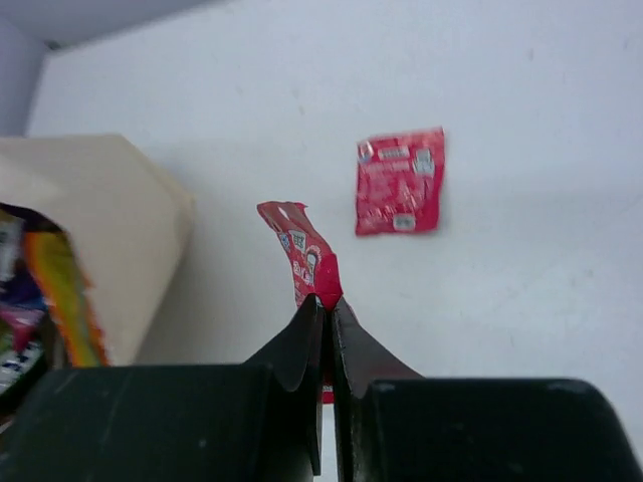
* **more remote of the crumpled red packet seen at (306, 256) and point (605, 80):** point (605, 80)
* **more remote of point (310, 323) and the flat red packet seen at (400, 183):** flat red packet seen at (400, 183)
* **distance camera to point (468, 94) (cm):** 40.7
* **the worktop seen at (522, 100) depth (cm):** 38.3
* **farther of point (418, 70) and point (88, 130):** point (88, 130)
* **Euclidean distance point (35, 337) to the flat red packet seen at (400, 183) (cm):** 35.7
